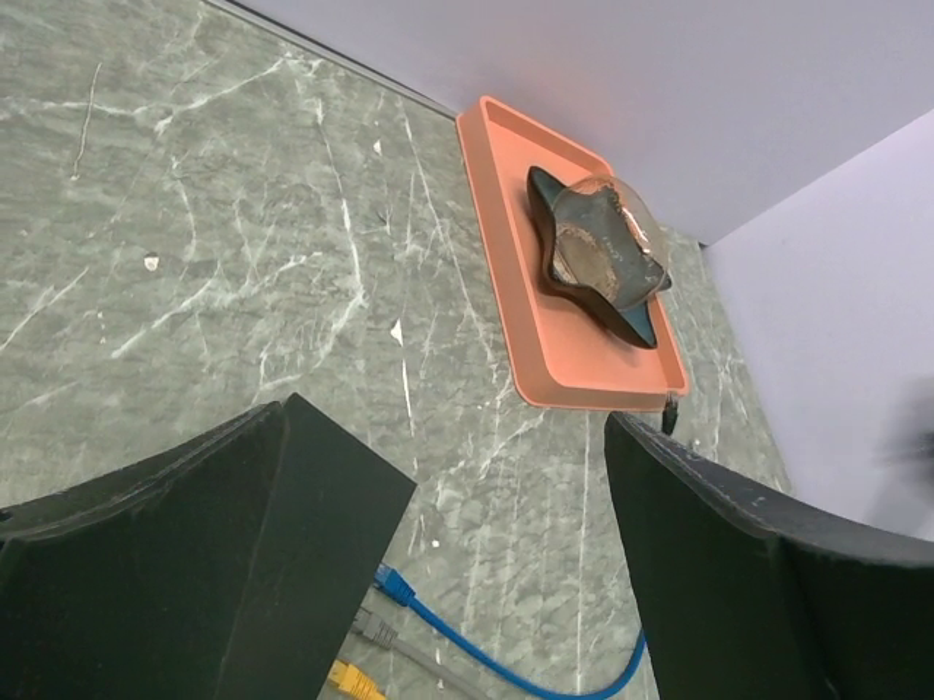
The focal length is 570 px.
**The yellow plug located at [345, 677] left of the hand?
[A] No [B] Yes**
B

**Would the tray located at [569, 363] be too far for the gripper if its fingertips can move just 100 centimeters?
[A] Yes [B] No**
B

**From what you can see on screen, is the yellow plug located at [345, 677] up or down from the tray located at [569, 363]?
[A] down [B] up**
A

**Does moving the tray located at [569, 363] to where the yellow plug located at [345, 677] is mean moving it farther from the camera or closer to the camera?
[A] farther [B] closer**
B

